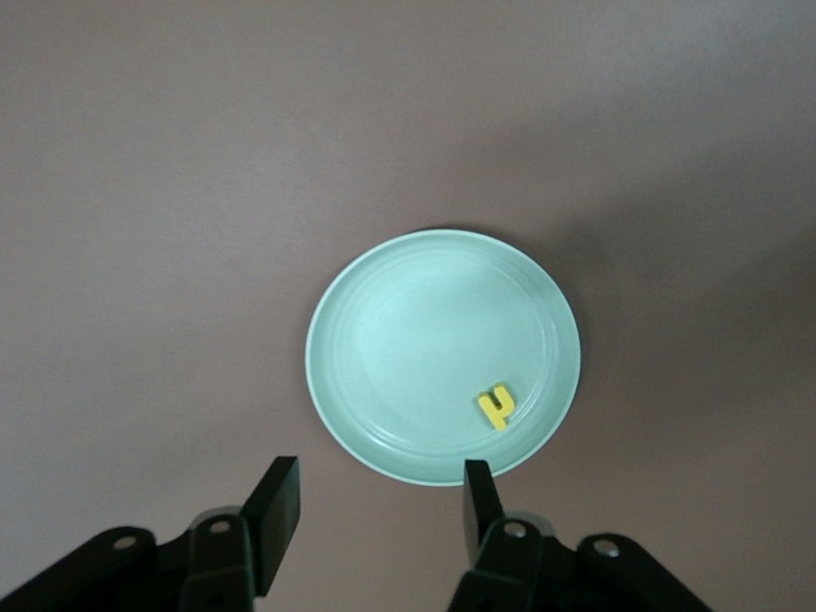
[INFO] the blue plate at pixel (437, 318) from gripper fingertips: 219 millimetres
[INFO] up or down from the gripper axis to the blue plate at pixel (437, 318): up
